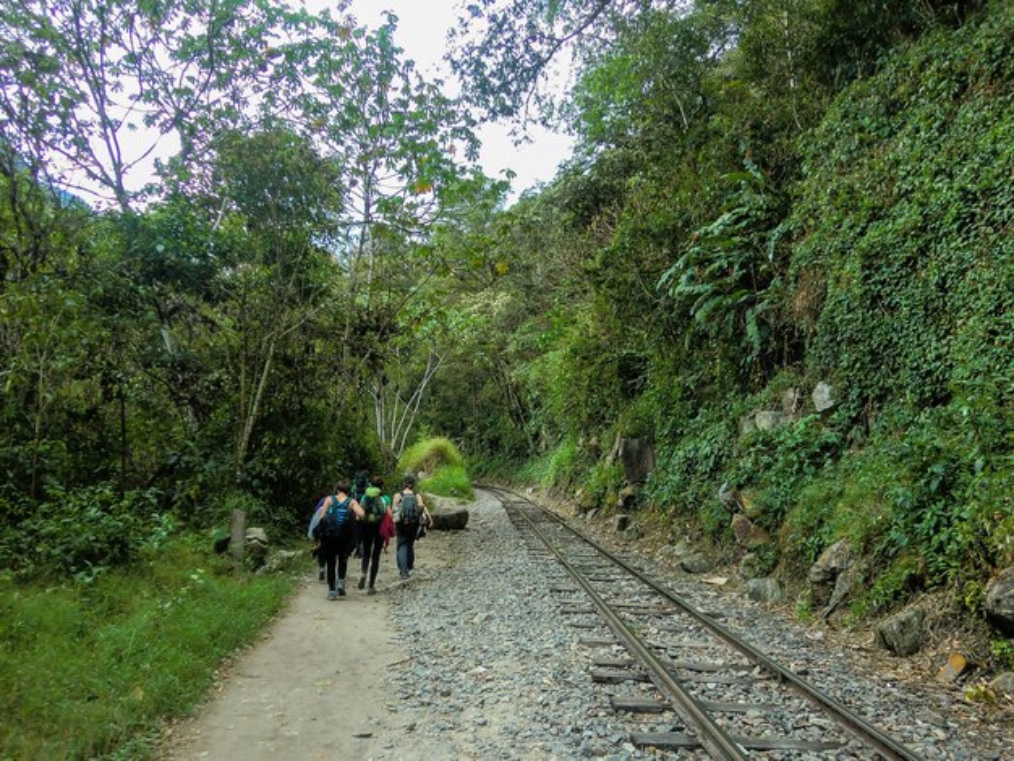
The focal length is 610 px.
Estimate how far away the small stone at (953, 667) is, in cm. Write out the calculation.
Edge pixels: (964, 653), (943, 683)
True size ≈ 29.7 cm
Size in pixels = √((964 − 943)² + (683 − 653)²) = 37 px
Distance from the camera = focal length × true size ÷ size in pixels = 610 × 29.7 ÷ 37 = 489.6 cm
